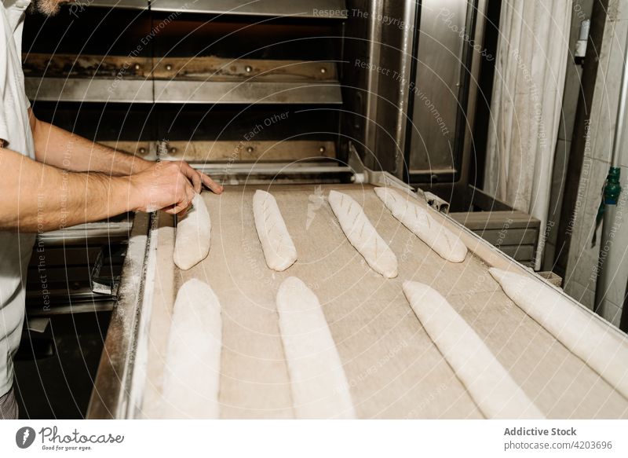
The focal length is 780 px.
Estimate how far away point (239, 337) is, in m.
1.432
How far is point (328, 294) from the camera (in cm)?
160.4
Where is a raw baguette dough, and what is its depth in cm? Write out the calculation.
Pixel: (312, 355)
Edge pixels: (288, 278), (329, 418)
Size in pixels = sqrt((329 - 288)^2 + (418 - 278)^2) = 146 px
Actual size: about 25.4 cm
Distance = focal length * actual size / size in pixels = 780 * 25.4 / 146 = 135.7 cm
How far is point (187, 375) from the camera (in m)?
1.307
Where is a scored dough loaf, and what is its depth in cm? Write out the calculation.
Pixel: (193, 354)
Edge pixels: (188, 417), (199, 280)
Size in pixels = sqrt((199 - 188)^2 + (417 - 280)^2) = 137 px
Actual size: about 23.6 cm
Distance = focal length * actual size / size in pixels = 780 * 23.6 / 137 = 134.4 cm
